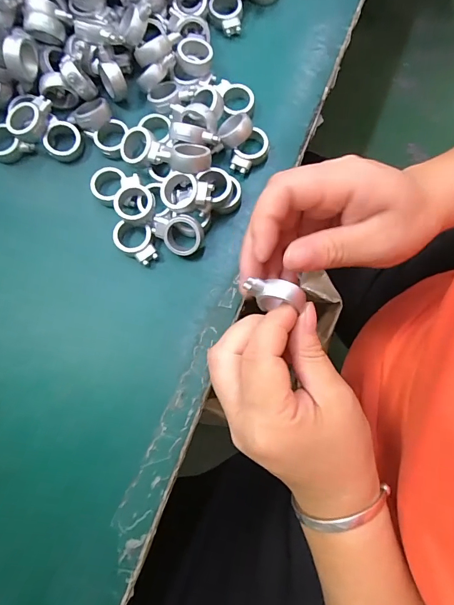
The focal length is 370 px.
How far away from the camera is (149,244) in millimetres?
252

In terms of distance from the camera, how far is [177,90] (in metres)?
0.27

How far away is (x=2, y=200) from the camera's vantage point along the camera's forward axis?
10.55 inches

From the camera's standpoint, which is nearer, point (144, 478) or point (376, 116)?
point (144, 478)

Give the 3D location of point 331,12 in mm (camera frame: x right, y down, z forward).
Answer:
(83, -230, 295)

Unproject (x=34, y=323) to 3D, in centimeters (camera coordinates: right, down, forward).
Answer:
(-13.1, 1.4, 25.5)

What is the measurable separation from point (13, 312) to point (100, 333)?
0.203ft

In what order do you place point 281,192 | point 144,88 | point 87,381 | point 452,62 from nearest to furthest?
point 281,192
point 87,381
point 144,88
point 452,62

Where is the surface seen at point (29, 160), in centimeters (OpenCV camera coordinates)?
(-14.6, -10.4, 27.6)

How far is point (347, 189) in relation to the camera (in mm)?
190

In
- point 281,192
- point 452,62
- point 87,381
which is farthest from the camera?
point 452,62

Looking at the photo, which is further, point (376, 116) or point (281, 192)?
point (376, 116)

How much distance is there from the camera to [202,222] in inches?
9.97

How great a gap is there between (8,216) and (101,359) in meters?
0.12

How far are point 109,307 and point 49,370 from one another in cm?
5.7

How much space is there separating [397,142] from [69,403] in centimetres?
118.8

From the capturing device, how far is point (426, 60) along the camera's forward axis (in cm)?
106.6

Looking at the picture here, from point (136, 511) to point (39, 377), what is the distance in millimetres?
106

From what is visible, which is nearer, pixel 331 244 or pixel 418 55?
pixel 331 244

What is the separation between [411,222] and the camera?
0.20 meters

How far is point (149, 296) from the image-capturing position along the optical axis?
0.836 ft

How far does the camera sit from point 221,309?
0.819 feet

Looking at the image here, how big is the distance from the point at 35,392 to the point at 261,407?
0.16 metres
